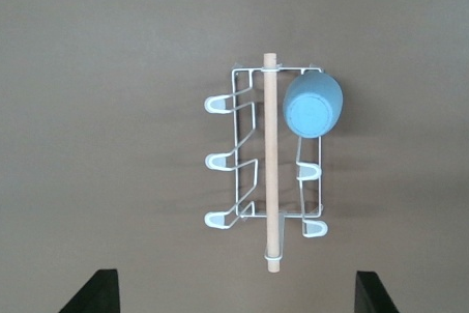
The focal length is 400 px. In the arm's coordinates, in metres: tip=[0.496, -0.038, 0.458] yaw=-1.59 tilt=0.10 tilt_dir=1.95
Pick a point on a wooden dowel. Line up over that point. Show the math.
Wooden dowel: pixel (269, 168)
Where the gripper would land: (276, 166)
Error right in the picture ≈ -0.007 m
Error up in the picture ≈ -0.002 m
Picture right, in the arm's axes = (cos(yaw), sin(yaw)) = (cos(-1.59), sin(-1.59)) = (-0.019, -1.000)
Picture up, in the arm's axes = (-sin(yaw), cos(yaw)) = (1.000, -0.019)
Move = error right × picture right + error up × picture up = -0.007 × (-0.019, -1.000) + (-0.002) × (1.000, -0.019) = (-0.002, 0.007) m
New position = tip + move = (0.496, -0.038) + (-0.002, 0.007) = (0.494, -0.031) m
Length of the move = √((-0.002)² + 0.007²) = 0.007 m
Lined up before the move (within 0.02 m)? 0.007 < 0.02, so yes
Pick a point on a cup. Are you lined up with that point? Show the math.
Cup: pixel (313, 105)
Where the gripper would land: (276, 166)
Error right in the picture ≈ 0.042 m
Error up in the picture ≈ 0.067 m
Picture right, in the arm's axes = (cos(yaw), sin(yaw)) = (cos(-1.59), sin(-1.59)) = (-0.019, -1.000)
Picture up, in the arm's axes = (-sin(yaw), cos(yaw)) = (1.000, -0.019)
Move = error right × picture right + error up × picture up = 0.042 × (-0.019, -1.000) + 0.067 × (1.000, -0.019) = (0.066, -0.043) m
New position = tip + move = (0.496, -0.038) + (0.066, -0.043) = (0.562, -0.081) m
Length of the move = √(0.066² + (-0.043)²) = 0.079 m
Lined up (within 0.02 m)? 0.079 ≥ 0.02, so no
